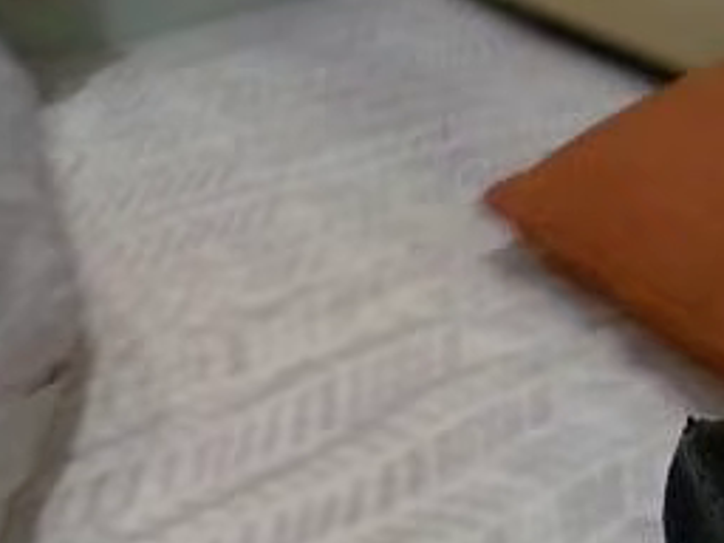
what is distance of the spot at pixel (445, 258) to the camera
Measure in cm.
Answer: 71.4 cm
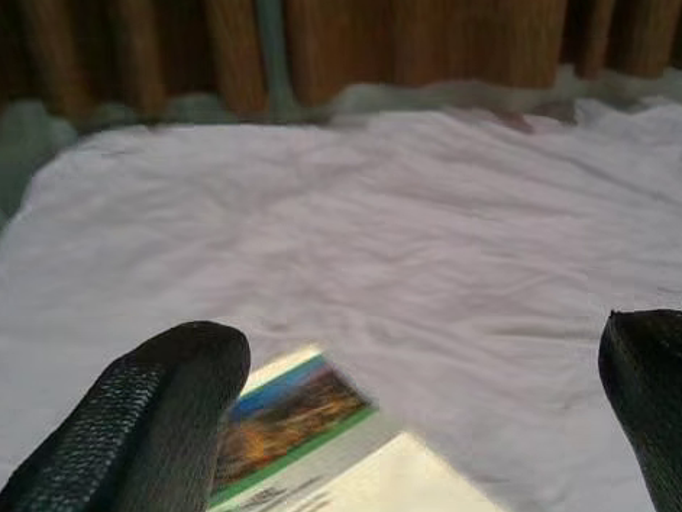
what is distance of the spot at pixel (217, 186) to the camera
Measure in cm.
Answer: 91.9 cm
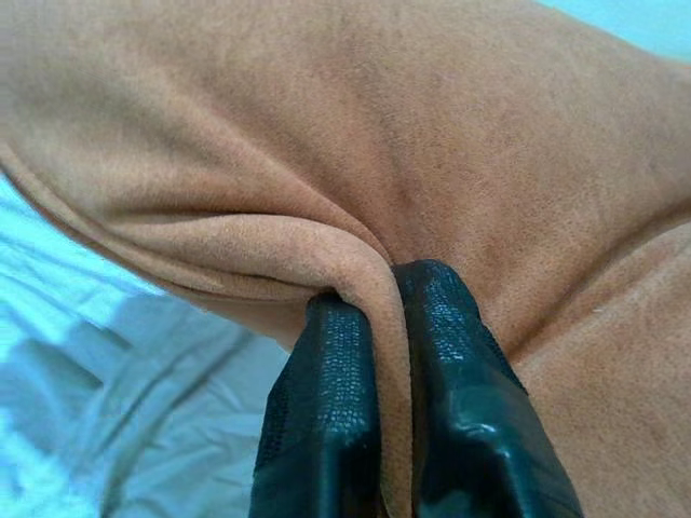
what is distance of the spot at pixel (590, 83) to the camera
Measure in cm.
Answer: 10.4 cm
